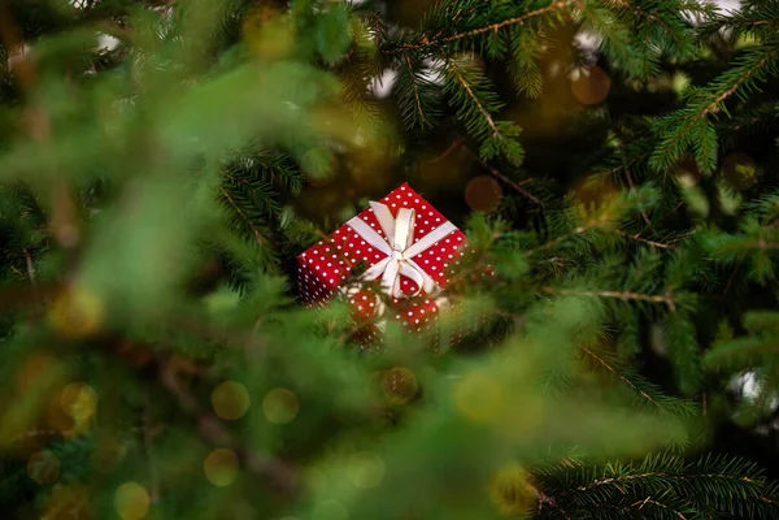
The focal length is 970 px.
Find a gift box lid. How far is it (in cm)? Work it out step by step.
Location: (368, 255)
Edges: (297, 260), (458, 229)
Apparent span = √((458 − 297)² + (260 − 229)²) = 164 px
Actual span ≈ 11.3 cm
Distance from the camera = focal length × actual span ÷ apparent span = 970 × 11.3 ÷ 164 = 66.8 cm
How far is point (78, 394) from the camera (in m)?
0.459
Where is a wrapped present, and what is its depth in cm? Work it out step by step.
Location: (387, 263)
Edges: (300, 287), (465, 241)
Apparent span = √((465 − 300)² + (287 − 241)²) = 171 px
Actual span ≈ 11.7 cm
Distance from the camera = focal length × actual span ÷ apparent span = 970 × 11.7 ÷ 171 = 66.4 cm
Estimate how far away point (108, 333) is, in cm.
45.1
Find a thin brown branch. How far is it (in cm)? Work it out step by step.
Location: (655, 475)
Edges: (561, 493), (753, 480)
Apparent span = √((753 − 561)² + (493 − 480)²) = 192 px
Actual span ≈ 11.4 cm
Distance from the camera = focal length × actual span ÷ apparent span = 970 × 11.4 ÷ 192 = 57.6 cm
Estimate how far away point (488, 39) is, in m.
0.623
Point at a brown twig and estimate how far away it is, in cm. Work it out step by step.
Location: (621, 377)
Edges: (581, 346), (664, 410)
Apparent span = √((664 − 581)² + (410 − 346)²) = 105 px
Actual span ≈ 6.6 cm
Distance from the camera = focal length × actual span ÷ apparent span = 970 × 6.6 ÷ 105 = 61.0 cm
